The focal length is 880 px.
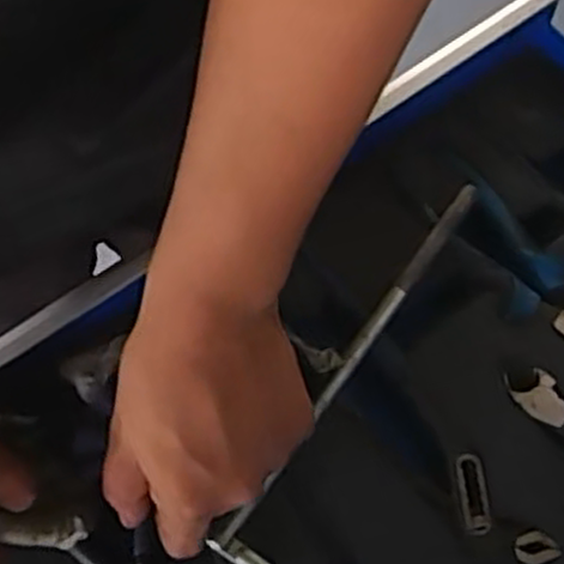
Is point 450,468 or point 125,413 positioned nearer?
point 125,413

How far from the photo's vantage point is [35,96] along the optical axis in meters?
0.355

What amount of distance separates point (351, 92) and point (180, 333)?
0.123m

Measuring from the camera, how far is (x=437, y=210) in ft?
1.717

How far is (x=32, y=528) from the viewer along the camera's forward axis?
42.2 centimetres

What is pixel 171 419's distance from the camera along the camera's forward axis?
37.7cm

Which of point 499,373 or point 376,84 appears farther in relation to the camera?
point 499,373

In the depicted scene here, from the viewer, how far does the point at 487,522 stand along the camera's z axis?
0.445 meters

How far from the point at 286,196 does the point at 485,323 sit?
0.193m

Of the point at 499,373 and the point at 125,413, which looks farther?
the point at 499,373

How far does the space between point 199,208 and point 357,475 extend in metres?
0.180

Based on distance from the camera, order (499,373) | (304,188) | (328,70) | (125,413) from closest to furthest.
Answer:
(328,70)
(304,188)
(125,413)
(499,373)

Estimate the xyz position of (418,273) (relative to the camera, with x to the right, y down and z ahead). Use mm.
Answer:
(78, -5, 505)

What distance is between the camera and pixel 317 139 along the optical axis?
339 mm

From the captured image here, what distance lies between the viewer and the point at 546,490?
454 millimetres

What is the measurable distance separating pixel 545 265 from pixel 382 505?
0.173 m

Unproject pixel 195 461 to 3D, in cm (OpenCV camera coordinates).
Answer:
(-3.7, 7.8, 37.6)

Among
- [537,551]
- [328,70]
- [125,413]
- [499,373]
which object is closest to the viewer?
[328,70]

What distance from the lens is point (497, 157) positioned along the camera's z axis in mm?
553

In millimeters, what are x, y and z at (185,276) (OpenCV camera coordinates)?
(-40, -2, 373)

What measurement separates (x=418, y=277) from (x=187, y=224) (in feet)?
0.601

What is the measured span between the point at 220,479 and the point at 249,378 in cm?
4.6

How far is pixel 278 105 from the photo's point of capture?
32.8cm
